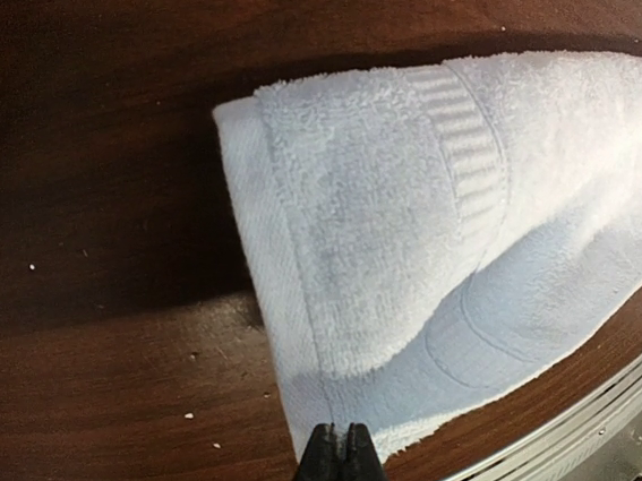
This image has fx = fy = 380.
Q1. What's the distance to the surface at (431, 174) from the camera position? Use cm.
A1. 11.9 centimeters.

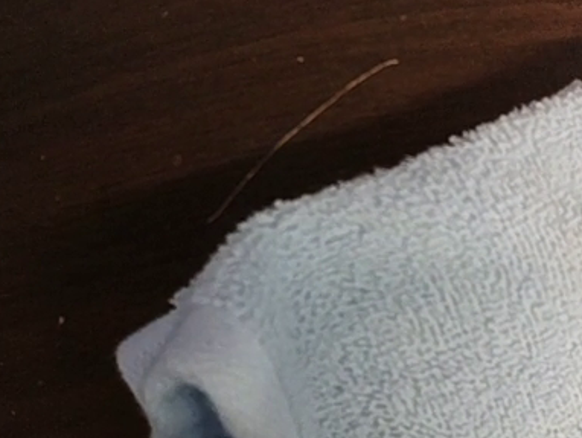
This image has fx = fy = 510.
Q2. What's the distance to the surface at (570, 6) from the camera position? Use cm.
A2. 11.9 centimeters.

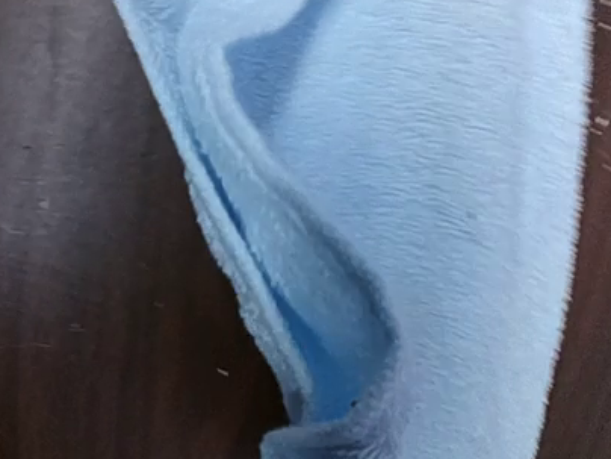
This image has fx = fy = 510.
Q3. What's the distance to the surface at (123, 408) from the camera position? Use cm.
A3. 13.8 centimeters.

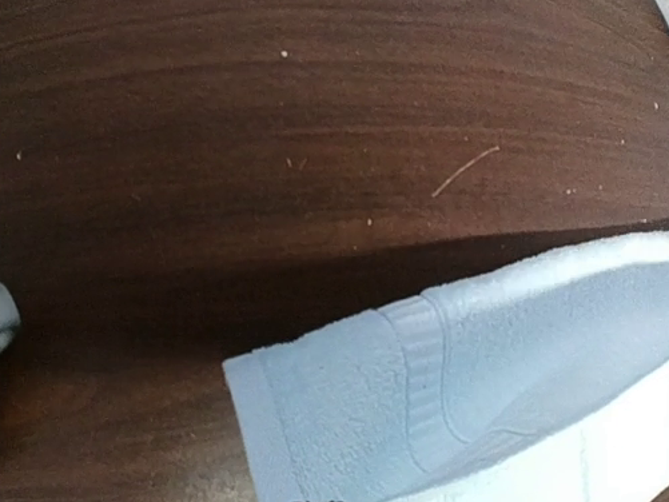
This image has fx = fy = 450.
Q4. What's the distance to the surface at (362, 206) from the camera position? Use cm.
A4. 20.4 centimeters.

